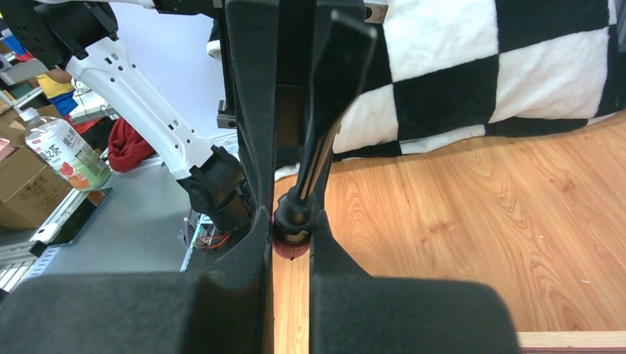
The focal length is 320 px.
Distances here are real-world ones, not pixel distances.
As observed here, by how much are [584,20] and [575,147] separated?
17.8 cm

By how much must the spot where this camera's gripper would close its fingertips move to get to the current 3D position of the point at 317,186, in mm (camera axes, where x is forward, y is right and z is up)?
(3, 10, 14)

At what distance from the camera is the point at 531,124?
0.504 meters

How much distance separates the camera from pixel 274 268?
81 mm

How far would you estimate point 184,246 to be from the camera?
22.16 inches

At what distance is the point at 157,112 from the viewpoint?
0.422 m

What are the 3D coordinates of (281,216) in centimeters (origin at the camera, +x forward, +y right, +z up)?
(11.4, -1.0, -1.5)

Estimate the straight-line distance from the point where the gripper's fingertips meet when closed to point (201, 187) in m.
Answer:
0.342

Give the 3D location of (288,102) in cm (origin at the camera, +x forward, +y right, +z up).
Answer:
(17.5, -1.2, 4.0)

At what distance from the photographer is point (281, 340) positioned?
93mm

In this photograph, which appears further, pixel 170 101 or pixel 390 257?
pixel 170 101

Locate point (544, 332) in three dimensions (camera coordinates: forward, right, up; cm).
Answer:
(30.4, 22.7, -15.2)

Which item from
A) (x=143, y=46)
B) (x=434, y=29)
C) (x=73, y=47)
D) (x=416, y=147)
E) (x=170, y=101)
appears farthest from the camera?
(x=170, y=101)

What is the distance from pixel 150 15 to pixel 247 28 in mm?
640

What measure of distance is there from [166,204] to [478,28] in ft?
2.124

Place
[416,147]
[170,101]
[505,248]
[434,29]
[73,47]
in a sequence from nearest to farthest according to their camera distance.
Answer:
1. [73,47]
2. [505,248]
3. [434,29]
4. [416,147]
5. [170,101]

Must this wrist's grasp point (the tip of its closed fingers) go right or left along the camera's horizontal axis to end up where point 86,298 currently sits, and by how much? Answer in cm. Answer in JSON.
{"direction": "left", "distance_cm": 1.7}

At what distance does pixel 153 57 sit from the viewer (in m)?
0.690

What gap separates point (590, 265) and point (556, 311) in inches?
2.87

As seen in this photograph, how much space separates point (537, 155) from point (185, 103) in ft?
2.373

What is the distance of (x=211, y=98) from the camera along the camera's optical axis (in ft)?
2.473

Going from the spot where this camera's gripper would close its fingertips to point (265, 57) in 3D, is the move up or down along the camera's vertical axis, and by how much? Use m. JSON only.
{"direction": "up", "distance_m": 0.070}

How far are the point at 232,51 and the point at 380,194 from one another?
1.395ft

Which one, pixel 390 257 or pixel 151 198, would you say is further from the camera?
pixel 151 198

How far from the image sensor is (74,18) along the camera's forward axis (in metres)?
0.354

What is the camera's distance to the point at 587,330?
0.312 metres

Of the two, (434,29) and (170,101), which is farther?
(170,101)
